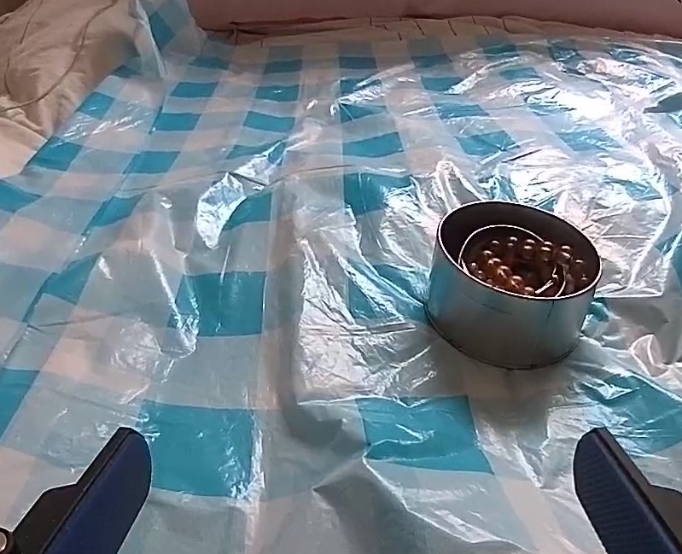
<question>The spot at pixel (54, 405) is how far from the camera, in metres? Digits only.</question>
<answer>0.216</answer>
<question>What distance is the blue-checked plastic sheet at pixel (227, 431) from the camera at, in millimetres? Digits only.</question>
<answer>234</answer>
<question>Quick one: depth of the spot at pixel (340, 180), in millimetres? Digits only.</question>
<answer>414</answer>
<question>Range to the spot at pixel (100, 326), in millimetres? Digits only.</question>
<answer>273</answer>
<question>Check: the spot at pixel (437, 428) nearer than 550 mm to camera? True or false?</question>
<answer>True.</answer>
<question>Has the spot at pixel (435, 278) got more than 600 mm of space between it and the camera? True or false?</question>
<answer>False.</answer>
